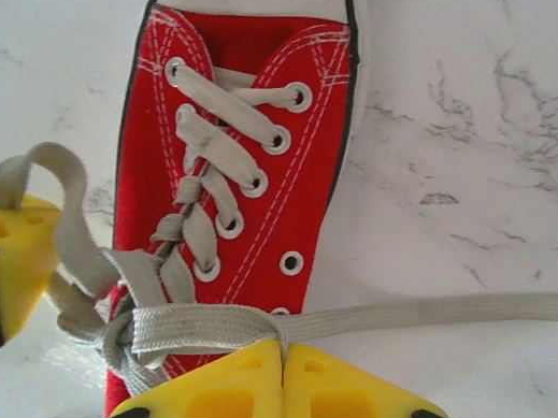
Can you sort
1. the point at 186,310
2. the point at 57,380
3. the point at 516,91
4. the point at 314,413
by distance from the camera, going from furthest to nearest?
the point at 57,380, the point at 516,91, the point at 186,310, the point at 314,413

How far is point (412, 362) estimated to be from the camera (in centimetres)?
17.3

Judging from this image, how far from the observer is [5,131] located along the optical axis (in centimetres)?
19.3

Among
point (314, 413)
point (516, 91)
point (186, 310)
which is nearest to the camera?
point (314, 413)

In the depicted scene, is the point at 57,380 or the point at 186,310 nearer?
the point at 186,310

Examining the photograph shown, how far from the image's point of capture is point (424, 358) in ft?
0.566

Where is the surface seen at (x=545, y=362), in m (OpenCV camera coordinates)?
(0.106, 0.061, 0.167)

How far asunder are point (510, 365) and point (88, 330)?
157 mm

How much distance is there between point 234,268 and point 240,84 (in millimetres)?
61

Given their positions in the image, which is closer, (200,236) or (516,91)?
(200,236)

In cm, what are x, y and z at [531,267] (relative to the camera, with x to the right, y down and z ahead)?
(10.1, 2.3, 16.7)

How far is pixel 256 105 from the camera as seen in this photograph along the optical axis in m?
0.136

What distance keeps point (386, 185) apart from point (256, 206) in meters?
0.064

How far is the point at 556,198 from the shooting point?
0.166 metres

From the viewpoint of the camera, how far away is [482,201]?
169 millimetres

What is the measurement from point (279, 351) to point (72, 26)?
0.587ft

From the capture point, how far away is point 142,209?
15.3 centimetres

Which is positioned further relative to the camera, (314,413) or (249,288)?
(249,288)

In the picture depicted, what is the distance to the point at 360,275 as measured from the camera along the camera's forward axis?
0.175 meters

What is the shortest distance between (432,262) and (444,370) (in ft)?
0.144

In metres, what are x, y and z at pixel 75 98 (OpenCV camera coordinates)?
(-0.092, -0.050, 0.189)

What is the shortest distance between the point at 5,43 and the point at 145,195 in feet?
0.371

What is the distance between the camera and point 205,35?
14.0 cm
